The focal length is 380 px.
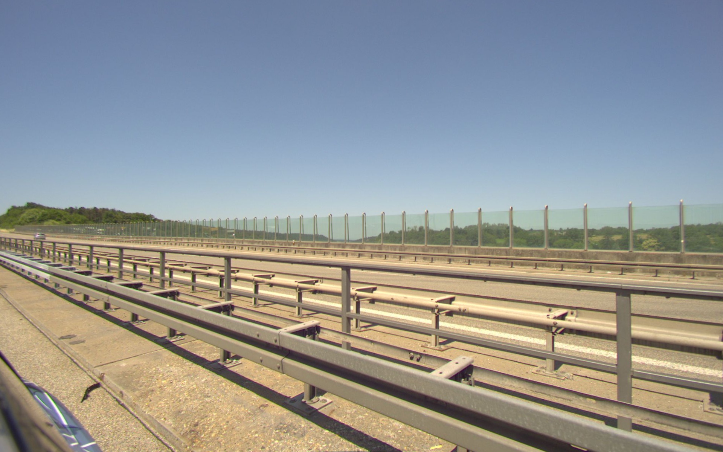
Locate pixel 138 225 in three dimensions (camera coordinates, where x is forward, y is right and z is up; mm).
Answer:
(65576, -37893, -151)

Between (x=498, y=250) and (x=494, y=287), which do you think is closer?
(x=494, y=287)

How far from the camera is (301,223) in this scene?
36128mm

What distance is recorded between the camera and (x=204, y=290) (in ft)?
31.6

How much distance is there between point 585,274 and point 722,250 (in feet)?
17.8

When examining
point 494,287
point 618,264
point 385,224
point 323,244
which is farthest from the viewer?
point 323,244

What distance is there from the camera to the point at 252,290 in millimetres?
10688

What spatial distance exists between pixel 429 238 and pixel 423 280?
11.9m

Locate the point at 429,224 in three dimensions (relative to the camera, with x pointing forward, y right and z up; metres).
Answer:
(26.84, 5.25, 0.02)

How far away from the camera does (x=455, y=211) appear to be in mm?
25579

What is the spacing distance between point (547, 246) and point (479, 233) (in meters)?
4.09

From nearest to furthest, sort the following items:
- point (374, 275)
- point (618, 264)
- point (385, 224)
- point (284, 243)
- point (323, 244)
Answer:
point (374, 275)
point (618, 264)
point (385, 224)
point (323, 244)
point (284, 243)

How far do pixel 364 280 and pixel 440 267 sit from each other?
11.0m

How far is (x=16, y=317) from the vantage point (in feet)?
21.7

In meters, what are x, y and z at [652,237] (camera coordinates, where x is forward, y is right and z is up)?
(18.55, 14.61, -0.64)

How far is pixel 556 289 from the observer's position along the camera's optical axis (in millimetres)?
12560

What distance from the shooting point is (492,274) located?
1941 centimetres

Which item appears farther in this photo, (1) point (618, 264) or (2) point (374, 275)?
(1) point (618, 264)

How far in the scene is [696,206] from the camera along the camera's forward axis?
1752cm

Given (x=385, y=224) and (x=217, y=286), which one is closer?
(x=217, y=286)

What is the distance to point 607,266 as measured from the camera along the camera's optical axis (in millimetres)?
18593

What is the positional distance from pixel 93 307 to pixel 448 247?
22.0 metres

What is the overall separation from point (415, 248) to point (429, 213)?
8.68 ft
